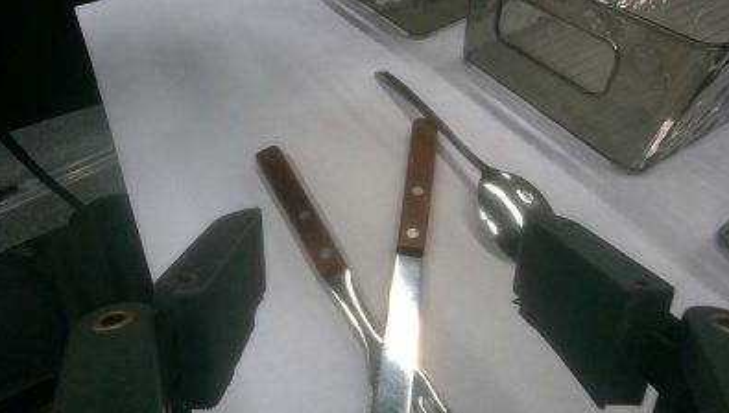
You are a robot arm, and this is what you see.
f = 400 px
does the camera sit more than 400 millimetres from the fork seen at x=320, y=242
nope
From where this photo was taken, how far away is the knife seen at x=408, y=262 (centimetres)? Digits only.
20
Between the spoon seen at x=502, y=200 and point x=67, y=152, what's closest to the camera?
spoon seen at x=502, y=200
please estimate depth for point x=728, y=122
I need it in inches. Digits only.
9
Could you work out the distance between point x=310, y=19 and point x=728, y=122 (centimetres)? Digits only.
31
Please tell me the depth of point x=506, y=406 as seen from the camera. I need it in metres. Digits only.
0.16
